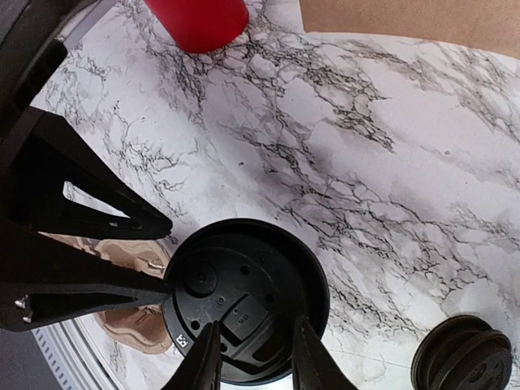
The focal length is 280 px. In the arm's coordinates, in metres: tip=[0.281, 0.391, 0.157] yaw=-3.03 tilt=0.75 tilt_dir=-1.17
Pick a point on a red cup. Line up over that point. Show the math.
Red cup: pixel (203, 26)
Spot straight below the gripper: (269, 322)
Error right in the image ~ -0.082 m
Error up in the image ~ 0.279 m
Image right, in the arm's axes = (cos(yaw), sin(yaw)) = (cos(-3.03), sin(-3.03)) = (-0.994, -0.111)
Image up, in the arm's axes = (-sin(yaw), cos(yaw)) = (0.111, -0.994)
Move = error right * image right + error up * image up = -0.082 * (-0.994, -0.111) + 0.279 * (0.111, -0.994) = (0.112, -0.268) m
New position = tip + move = (0.281, 0.391) + (0.112, -0.268) = (0.393, 0.123) m
Length of the move = sqrt(0.112**2 + (-0.268)**2) = 0.290 m
Lined up before moving (within 0.02 m)? 0.290 >= 0.02, so no
